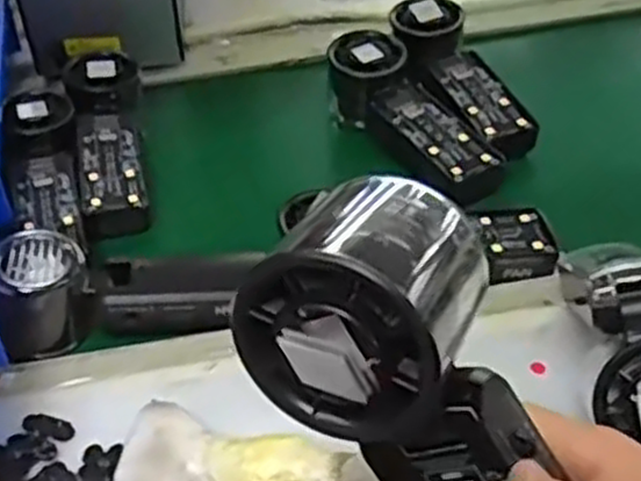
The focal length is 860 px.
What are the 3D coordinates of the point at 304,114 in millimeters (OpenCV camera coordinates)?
(-15, -111, 761)

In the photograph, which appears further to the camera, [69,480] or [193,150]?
[193,150]

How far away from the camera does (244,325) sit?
231 millimetres

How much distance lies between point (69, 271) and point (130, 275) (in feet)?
0.118

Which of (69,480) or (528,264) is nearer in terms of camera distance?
(69,480)

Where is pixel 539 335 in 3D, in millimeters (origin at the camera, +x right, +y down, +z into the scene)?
(118, 51, 469)

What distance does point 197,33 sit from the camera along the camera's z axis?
0.788 metres

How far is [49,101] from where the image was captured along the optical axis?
62.4cm

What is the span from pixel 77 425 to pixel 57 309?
76 millimetres

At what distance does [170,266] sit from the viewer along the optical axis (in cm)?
49.7

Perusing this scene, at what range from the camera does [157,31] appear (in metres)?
0.714

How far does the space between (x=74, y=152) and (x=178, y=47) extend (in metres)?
0.174

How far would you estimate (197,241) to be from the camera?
833 mm

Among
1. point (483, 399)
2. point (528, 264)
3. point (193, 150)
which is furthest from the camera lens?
point (193, 150)

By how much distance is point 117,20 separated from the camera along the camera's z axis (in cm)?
70.3

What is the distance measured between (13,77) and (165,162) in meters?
0.156

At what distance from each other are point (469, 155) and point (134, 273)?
0.799 ft

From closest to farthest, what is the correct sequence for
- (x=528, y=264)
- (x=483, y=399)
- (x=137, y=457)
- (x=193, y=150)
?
1. (x=483, y=399)
2. (x=137, y=457)
3. (x=528, y=264)
4. (x=193, y=150)

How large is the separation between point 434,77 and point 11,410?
390mm

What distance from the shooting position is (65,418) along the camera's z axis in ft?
1.459

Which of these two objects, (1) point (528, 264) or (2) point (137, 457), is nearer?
(2) point (137, 457)

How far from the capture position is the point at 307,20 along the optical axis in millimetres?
786

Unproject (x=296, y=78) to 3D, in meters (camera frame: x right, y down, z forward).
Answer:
(-0.021, -0.140, 0.745)
